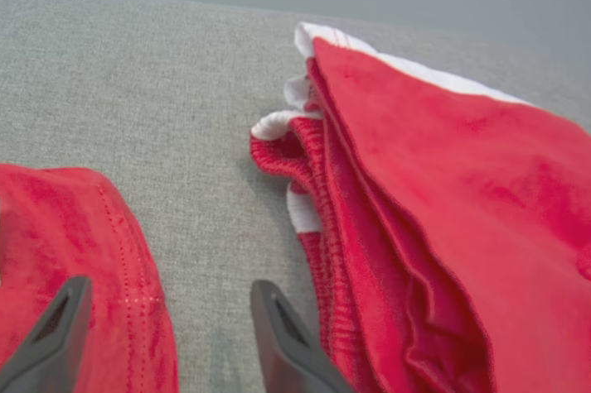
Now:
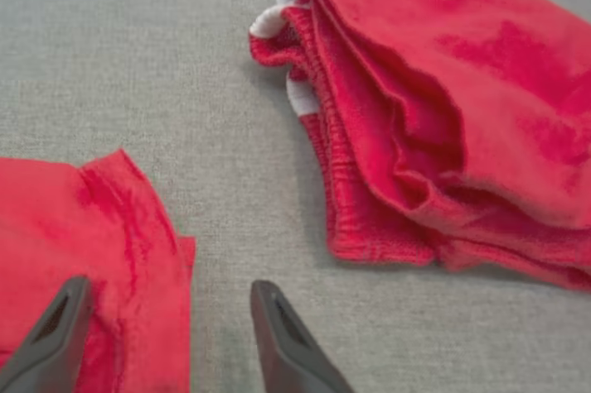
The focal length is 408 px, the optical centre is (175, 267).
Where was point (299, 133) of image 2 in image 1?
[296, 252]
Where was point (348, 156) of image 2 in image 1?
[353, 323]
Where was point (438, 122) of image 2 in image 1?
[465, 317]
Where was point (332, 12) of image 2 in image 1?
[348, 144]
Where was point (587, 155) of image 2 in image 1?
out of view
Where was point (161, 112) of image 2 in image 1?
[143, 210]
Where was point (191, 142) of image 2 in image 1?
[173, 252]
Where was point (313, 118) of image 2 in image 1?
[314, 239]
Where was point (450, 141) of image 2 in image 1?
[478, 343]
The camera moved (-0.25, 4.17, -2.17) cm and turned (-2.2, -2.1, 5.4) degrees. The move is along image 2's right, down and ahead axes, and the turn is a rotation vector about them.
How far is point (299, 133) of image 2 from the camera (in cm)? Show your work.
Same point in image 1: (296, 252)
Lens distortion: small
Corrected for the turn = (296, 252) rotated by (2.2, 2.1, -5.4) degrees = (310, 224)
Parallax in y = 224 - 133 = 91 px
Pixels from centre = 224 - 267 = -43 px
Depth = (focal length × move down - pixels from centre × move ahead) / parallax = (408 × 4.17 - (-43) × (-2.17)) / 91 = (1701.36 - 93.31) / 91 = 1608.05 / 91 = 17.7 cm
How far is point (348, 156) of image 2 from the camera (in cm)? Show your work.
Same point in image 1: (353, 323)
Lens distortion: small
Corrected for the turn = (353, 323) rotated by (2.2, 2.1, -5.4) degrees = (374, 290)
Parallax in y = 290 - 156 = 134 px
Pixels from centre = 290 - 267 = 23 px
Depth = (focal length × move down - pixels from centre × move ahead) / parallax = (408 × 4.17 - 23 × (-2.17)) / 134 = (1701.36 - (-49.91)) / 134 = 1751.27 / 134 = 13.1 cm
